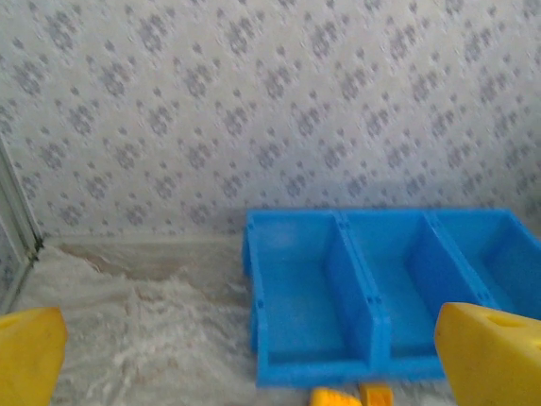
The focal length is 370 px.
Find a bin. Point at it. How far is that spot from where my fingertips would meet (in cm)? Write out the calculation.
Where the fingertips would meet: pixel (248, 326), depth ≈ 9.3 cm
Bin: pixel (314, 370), depth ≈ 45.1 cm
Ahead = object depth - fingertip depth = 45.1 - 9.3 = 35.8 cm
Right of the fingertips ≈ 8.6 cm
Down from the fingertips ≈ 19.0 cm
Straight-line distance = sqrt(ahead^2 + right^2 + down^2) = sqrt(35.8^2 + 8.6^2 + 19.0^2) = 41.4 cm
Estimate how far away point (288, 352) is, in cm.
52.4
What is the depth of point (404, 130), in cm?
62.0
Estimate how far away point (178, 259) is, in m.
0.650
